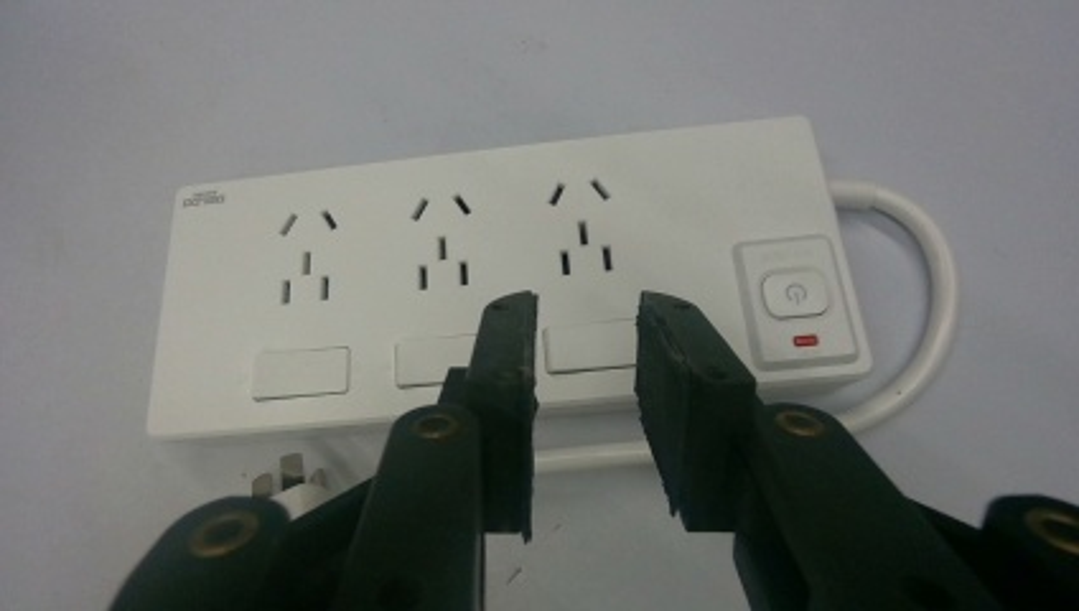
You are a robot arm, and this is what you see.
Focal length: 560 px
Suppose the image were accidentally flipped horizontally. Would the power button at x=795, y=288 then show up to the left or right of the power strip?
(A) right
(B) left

B

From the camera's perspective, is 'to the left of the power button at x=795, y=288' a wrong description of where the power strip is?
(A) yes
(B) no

B

